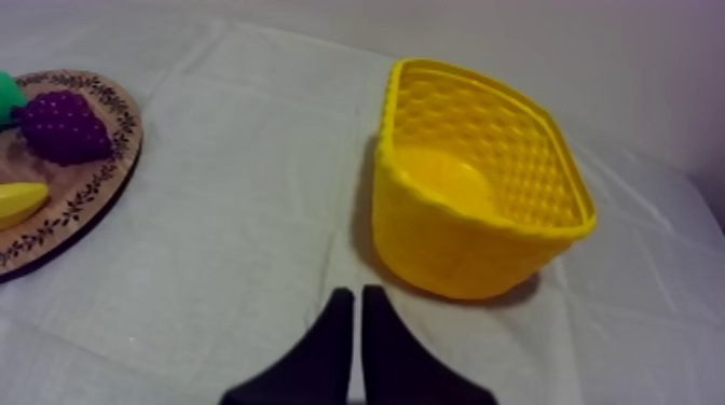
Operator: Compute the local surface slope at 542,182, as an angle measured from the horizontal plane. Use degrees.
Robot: 80°
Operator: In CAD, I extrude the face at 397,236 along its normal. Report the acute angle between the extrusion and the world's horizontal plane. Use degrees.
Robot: 10°
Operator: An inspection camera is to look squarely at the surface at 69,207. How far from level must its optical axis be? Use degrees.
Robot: 83°
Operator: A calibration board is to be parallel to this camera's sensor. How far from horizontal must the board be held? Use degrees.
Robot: 46°
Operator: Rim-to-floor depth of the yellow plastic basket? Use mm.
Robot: 103 mm
